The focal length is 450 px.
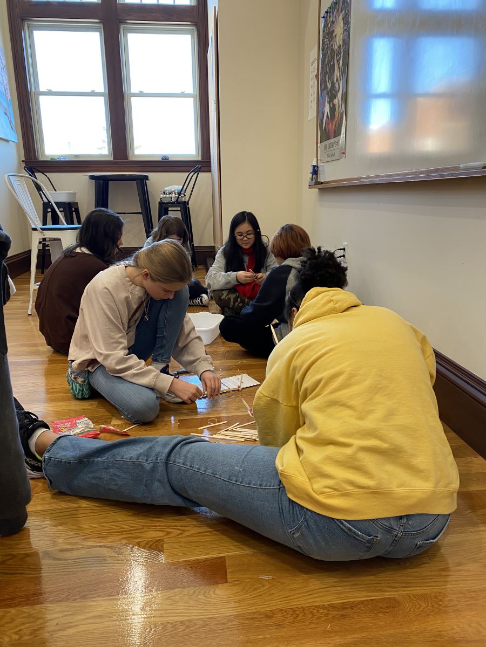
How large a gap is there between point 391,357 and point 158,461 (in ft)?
1.94

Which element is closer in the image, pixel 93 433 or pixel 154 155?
pixel 93 433

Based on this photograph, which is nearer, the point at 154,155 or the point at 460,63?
the point at 460,63

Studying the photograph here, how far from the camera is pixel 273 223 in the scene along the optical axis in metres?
3.45

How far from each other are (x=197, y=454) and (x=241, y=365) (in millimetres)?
1102

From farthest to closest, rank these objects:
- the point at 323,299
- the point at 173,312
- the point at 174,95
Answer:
the point at 174,95
the point at 173,312
the point at 323,299

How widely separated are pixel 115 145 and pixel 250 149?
2.20 metres

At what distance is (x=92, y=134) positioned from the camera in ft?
16.0

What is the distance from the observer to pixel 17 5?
4430mm

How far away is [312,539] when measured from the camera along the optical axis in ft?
2.83

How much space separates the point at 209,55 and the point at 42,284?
3.21 m

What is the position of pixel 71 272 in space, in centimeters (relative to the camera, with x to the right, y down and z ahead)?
(-81, -24, 210)

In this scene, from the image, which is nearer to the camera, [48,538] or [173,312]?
[48,538]

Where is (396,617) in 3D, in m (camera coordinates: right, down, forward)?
(0.29, 0.55, 0.84)

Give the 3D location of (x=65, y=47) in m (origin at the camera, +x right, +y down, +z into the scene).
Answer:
(-1.86, -2.89, 4.65)

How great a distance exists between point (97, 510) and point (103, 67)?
16.1ft

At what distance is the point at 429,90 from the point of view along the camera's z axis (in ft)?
4.91

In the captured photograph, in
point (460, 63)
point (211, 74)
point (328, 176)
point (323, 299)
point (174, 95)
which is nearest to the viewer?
point (323, 299)

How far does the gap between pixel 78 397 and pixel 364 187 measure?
1.57m

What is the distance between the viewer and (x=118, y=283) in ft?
5.08

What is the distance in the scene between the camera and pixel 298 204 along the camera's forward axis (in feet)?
11.0

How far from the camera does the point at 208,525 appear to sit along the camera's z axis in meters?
1.08

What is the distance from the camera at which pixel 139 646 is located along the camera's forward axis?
79 cm
